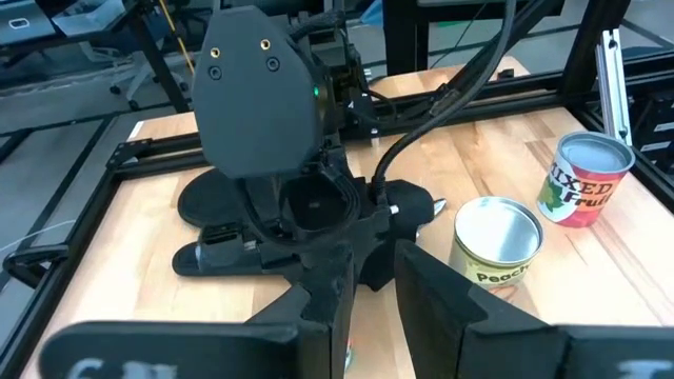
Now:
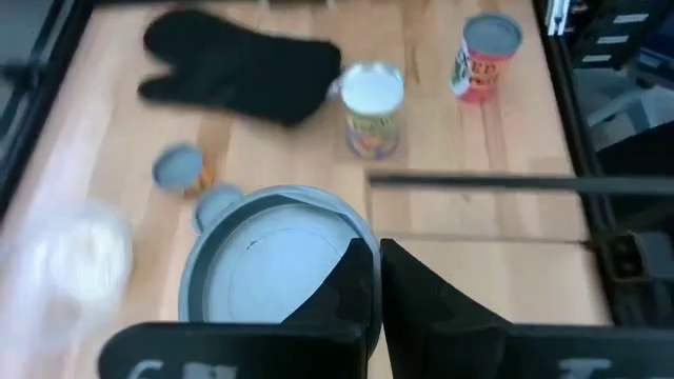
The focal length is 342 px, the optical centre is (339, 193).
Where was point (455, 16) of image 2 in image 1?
[512, 143]
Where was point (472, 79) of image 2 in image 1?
[580, 201]
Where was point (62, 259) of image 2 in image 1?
out of view
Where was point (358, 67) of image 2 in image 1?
[468, 206]
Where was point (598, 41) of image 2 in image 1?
[643, 149]
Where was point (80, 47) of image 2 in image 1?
[105, 222]
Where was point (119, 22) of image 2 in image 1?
[150, 191]
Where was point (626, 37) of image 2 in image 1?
[667, 143]
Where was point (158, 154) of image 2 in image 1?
hidden
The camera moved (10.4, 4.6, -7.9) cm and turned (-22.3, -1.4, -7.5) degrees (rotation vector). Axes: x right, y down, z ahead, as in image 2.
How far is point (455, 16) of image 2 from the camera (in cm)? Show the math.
Same point in image 1: (512, 143)
Lens distortion: small
Without the rotation = (512, 143) rotated by (22.3, 1.4, 7.5) degrees = (562, 18)
Disparity in x = 562 - 455 = 107 px
Pixels from centre = 562 - 339 = 223 px
Depth = (focal length * move right - pixels from centre * move ahead) / disparity = (342 * 10.4 - 223 * (-7.9)) / 107 = (3556.8 - (-1761.7)) / 107 = 5318.5 / 107 = 49.7 cm
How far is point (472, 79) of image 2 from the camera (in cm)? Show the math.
Same point in image 1: (580, 201)
Lens distortion: small
Without the rotation = (580, 201) rotated by (22.3, 1.4, 7.5) degrees = (611, 97)
Disparity in x = 611 - 472 = 139 px
Pixels from centre = 611 - 339 = 272 px
Depth = (focal length * move right - pixels from centre * move ahead) / disparity = (342 * 10.4 - 272 * (-7.9)) / 139 = (3556.8 - (-2148.8)) / 139 = 5705.6 / 139 = 41.0 cm
